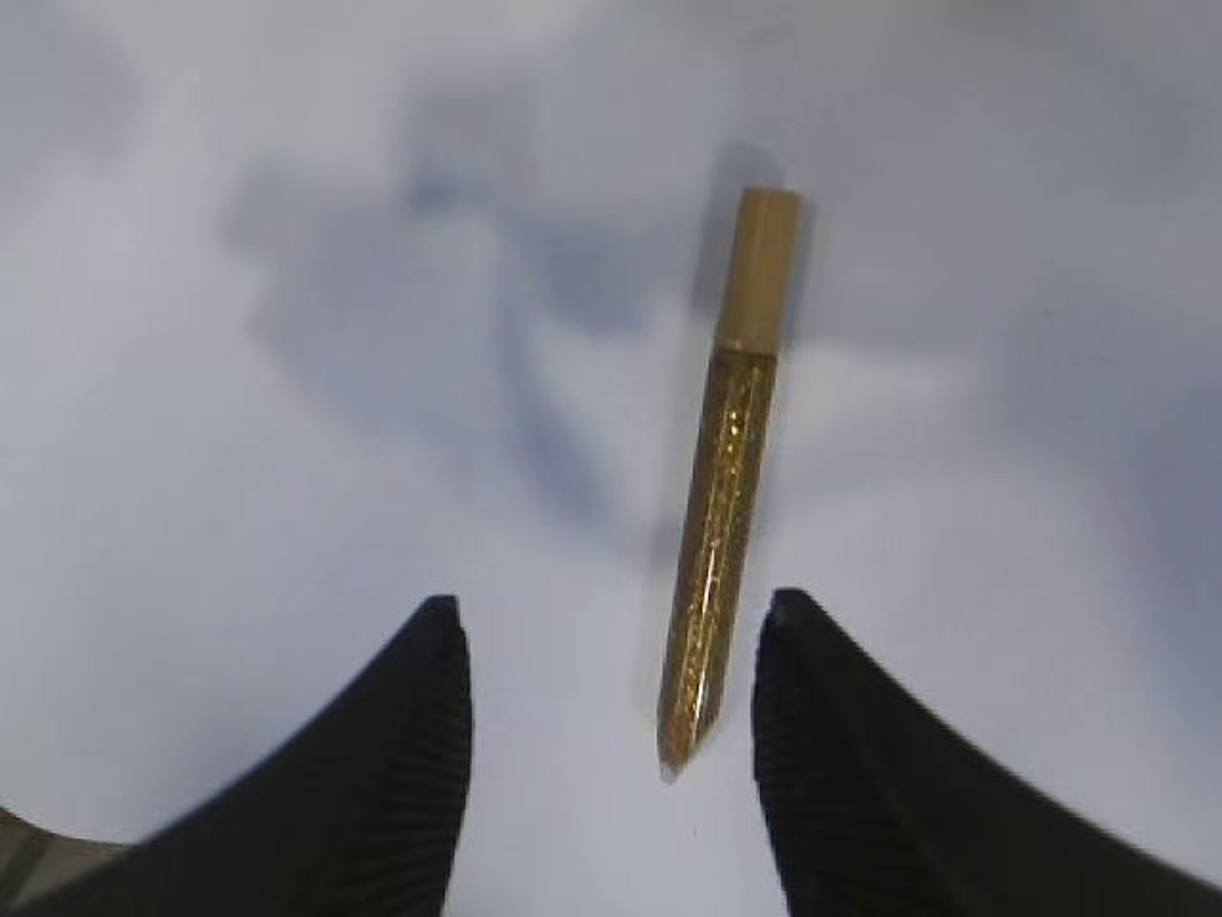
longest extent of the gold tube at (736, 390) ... 130 mm.
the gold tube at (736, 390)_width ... 13 mm.
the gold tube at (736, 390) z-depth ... 193 mm.
